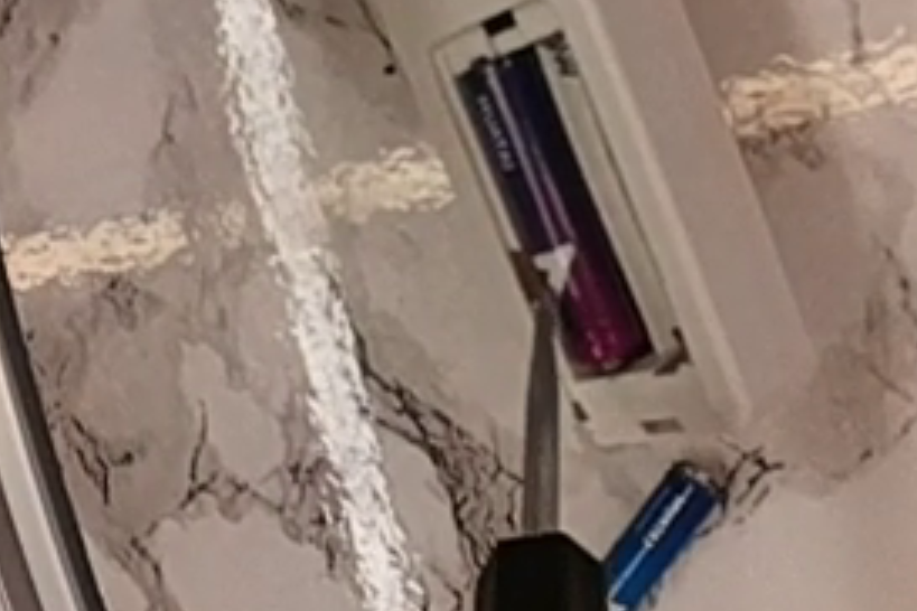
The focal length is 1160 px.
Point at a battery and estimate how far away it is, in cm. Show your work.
Pixel: (525, 142)
Opposite edges: (492, 59), (616, 371)
Span in pixels = sqrt((616 - 492)^2 + (371 - 59)^2) = 336 px
Real span: about 4.5 cm
Distance from the camera = focal length * real span / span in pixels = 1160 * 4.5 / 336 = 15.5 cm
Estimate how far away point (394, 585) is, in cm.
20.3
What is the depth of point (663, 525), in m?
0.189
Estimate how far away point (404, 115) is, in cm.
19.7
